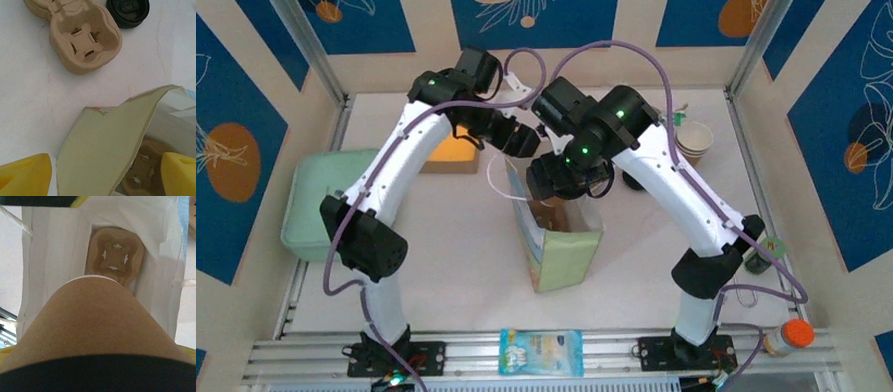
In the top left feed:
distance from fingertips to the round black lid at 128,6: 37.1 centimetres
